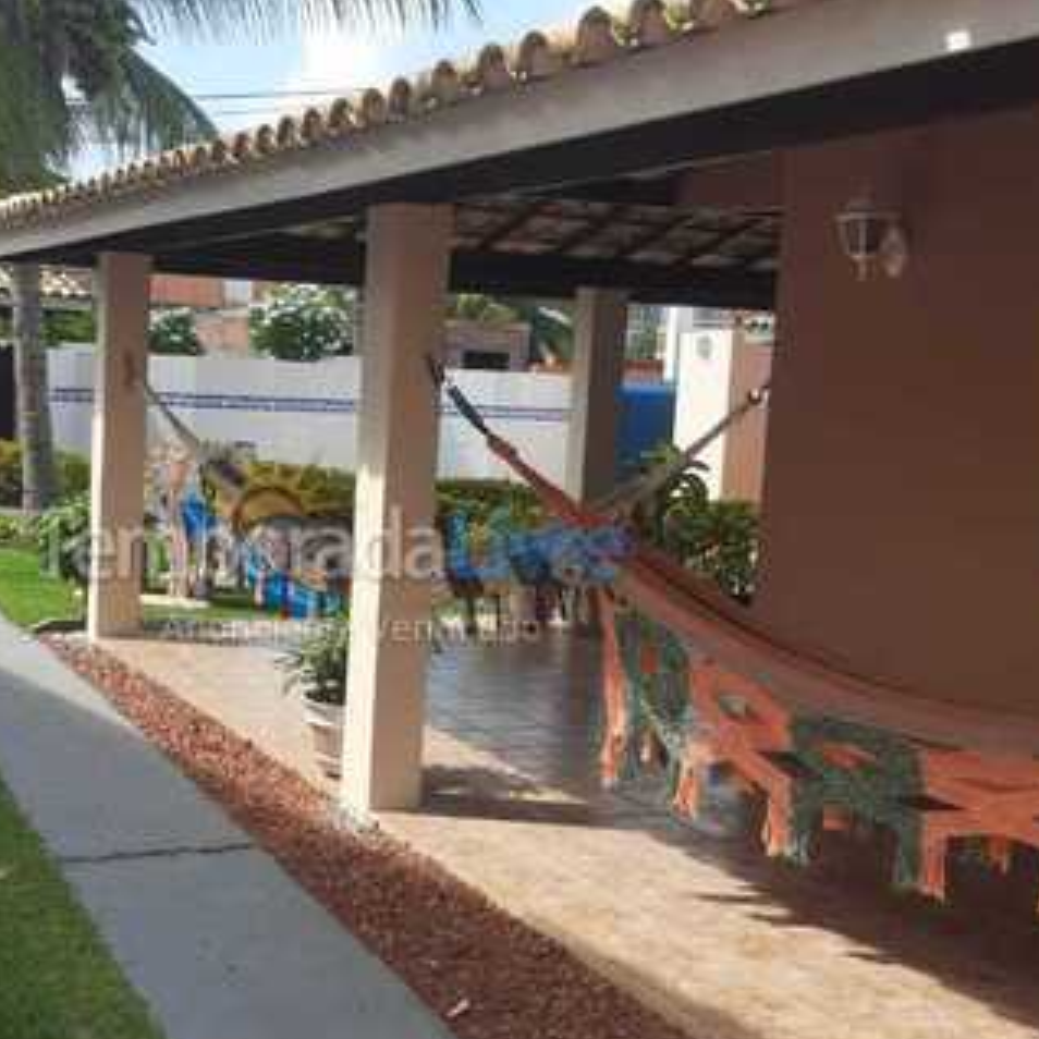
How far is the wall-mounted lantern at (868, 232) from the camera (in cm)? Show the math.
Opposite edges: (866, 196), (866, 279)
Real size: about 29.8 cm
Size in the image = 279 - 196 = 83 px
Focal length: about 1680 px
Distance from the camera = focal length * real size / size in the image = 1680 * 29.8 / 83 = 603.2 cm
